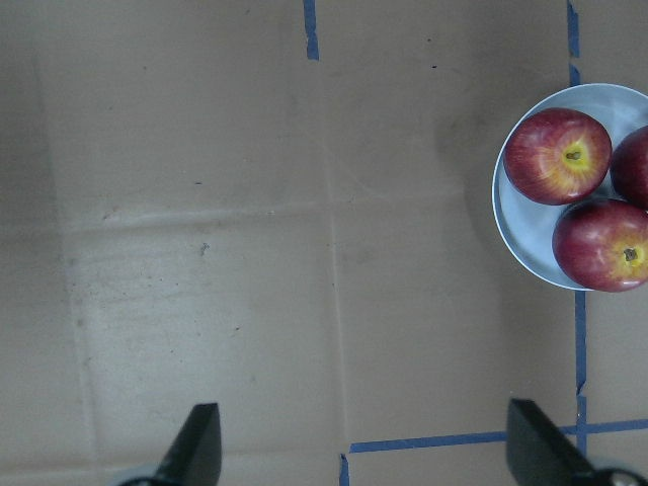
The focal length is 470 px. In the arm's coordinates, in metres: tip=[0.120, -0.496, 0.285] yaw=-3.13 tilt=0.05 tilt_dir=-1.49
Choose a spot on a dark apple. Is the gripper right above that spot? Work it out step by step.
Dark apple: pixel (629, 167)
Going straight down, the gripper lands at: (341, 292)
Error right in the image ~ 0.237 m
Error up in the image ~ 0.107 m
Image right, in the arm's axes = (cos(yaw), sin(yaw)) = (cos(-3.13), sin(-3.13)) = (-1.000, -0.012)
Image up, in the arm's axes = (-sin(yaw), cos(yaw)) = (0.012, -1.000)
Move = error right * image right + error up * image up = 0.237 * (-1.000, -0.012) + 0.107 * (0.012, -1.000) = (-0.236, -0.110) m
New position = tip + move = (0.120, -0.496) + (-0.236, -0.110) = (-0.116, -0.606) m
Distance to move = sqrt((-0.236)**2 + (-0.110)**2) = 0.260 m
Lined up (within 0.02 m)? 0.260 >= 0.02, so no
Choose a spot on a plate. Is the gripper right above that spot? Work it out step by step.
Plate: pixel (524, 222)
Going straight down, the gripper lands at: (341, 292)
Error right in the image ~ 0.166 m
Error up in the image ~ 0.063 m
Image right, in the arm's axes = (cos(yaw), sin(yaw)) = (cos(-3.13), sin(-3.13)) = (-1.000, -0.012)
Image up, in the arm's axes = (-sin(yaw), cos(yaw)) = (0.012, -1.000)
Move = error right * image right + error up * image up = 0.166 * (-1.000, -0.012) + 0.063 * (0.012, -1.000) = (-0.165, -0.065) m
New position = tip + move = (0.120, -0.496) + (-0.165, -0.065) = (-0.045, -0.561) m
Distance to move = sqrt((-0.165)**2 + (-0.065)**2) = 0.177 m
Lined up (within 0.02 m)? 0.177 >= 0.02, so no
